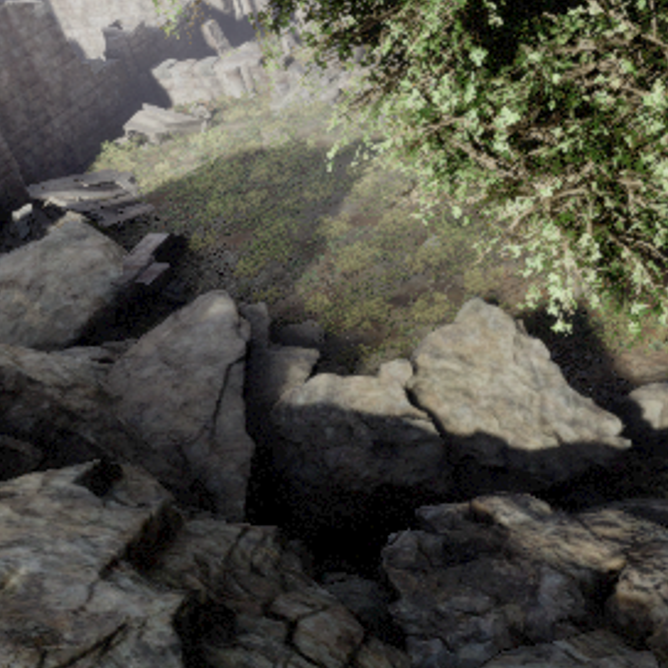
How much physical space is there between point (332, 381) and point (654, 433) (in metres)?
4.91

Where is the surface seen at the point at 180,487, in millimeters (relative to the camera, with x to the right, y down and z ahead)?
(-2048, 2050, 10507)

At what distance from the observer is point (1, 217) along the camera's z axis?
28.4 m

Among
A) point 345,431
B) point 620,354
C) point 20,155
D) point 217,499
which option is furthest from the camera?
point 20,155

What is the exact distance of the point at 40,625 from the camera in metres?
5.14

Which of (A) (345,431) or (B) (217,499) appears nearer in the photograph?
(B) (217,499)

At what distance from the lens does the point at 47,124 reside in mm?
29826

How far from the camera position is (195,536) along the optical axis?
6977 millimetres

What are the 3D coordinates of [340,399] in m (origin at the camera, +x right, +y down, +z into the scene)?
(0.10, 1.00, 12.14)

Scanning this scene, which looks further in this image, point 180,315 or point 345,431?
point 180,315

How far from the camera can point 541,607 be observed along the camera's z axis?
248 inches

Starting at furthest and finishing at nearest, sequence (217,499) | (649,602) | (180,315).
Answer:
1. (180,315)
2. (217,499)
3. (649,602)

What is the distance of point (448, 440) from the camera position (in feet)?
36.5

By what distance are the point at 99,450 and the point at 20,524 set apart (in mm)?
3774

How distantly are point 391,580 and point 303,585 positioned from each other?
0.77 metres

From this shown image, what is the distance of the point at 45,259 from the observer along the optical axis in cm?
2034

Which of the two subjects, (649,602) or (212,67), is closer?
(649,602)

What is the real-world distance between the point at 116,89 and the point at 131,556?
98.9 feet

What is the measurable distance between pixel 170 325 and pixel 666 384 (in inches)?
373

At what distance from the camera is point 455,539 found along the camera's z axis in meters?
7.51

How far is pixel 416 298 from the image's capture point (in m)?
16.9

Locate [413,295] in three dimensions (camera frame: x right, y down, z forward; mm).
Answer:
(1736, -826, 17047)

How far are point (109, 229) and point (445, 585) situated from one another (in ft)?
67.6
